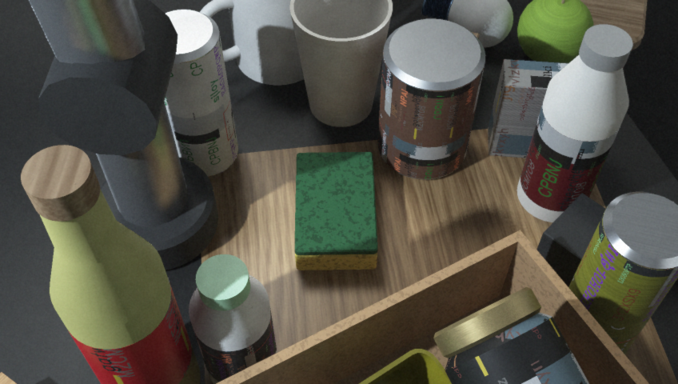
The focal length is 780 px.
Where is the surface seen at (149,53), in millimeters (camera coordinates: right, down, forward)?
(-111, -81, 455)

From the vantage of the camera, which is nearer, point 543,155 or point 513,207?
point 543,155

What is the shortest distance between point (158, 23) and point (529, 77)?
10.88 inches

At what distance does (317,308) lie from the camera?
1.833ft

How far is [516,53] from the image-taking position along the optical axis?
0.72 meters

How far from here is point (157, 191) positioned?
1.743 feet

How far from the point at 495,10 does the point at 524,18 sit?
0.086 feet

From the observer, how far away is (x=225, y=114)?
0.59 metres

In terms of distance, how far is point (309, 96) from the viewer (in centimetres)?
65.3

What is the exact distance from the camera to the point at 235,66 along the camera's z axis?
70.6 cm

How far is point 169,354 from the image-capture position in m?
0.45

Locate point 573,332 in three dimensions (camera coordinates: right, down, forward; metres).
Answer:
(0.147, 0.088, 0.487)

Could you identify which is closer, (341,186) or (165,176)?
(165,176)

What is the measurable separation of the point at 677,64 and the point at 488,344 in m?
1.88

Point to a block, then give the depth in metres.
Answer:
(570,237), 0.543 metres

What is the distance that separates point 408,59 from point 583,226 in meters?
0.17

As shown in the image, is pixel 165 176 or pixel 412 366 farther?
pixel 165 176

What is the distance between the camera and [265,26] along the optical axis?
0.64m
